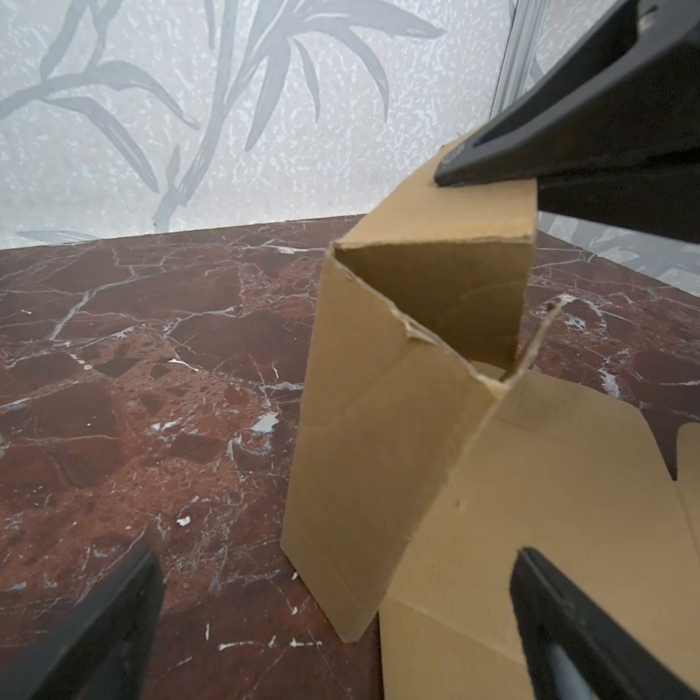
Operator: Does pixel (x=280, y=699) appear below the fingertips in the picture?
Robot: Yes.
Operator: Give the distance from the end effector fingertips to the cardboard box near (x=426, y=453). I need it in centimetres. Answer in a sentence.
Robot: The Euclidean distance from the gripper fingertips to the cardboard box is 4 cm.
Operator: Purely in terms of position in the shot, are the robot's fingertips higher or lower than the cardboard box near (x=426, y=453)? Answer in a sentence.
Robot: The robot's fingertips are lower in the shot.
